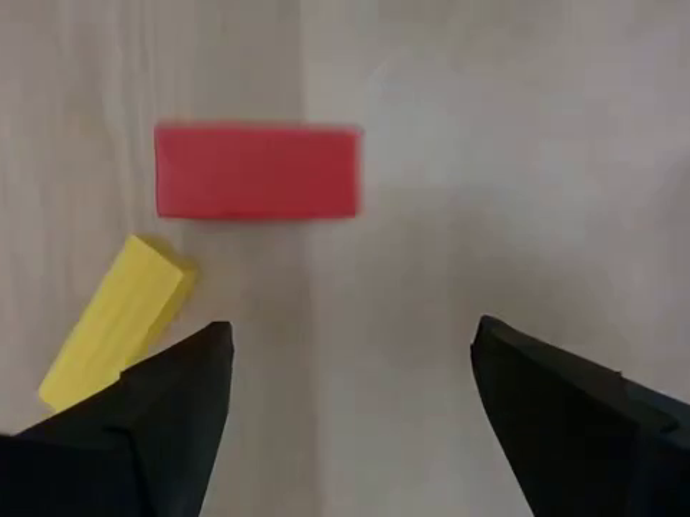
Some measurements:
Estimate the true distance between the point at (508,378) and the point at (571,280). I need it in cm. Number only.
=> 7.3
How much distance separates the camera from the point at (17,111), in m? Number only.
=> 0.175
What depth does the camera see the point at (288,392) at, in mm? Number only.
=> 164
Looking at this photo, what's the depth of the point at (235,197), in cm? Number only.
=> 14.6
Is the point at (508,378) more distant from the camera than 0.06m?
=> Yes
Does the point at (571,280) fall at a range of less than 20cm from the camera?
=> Yes
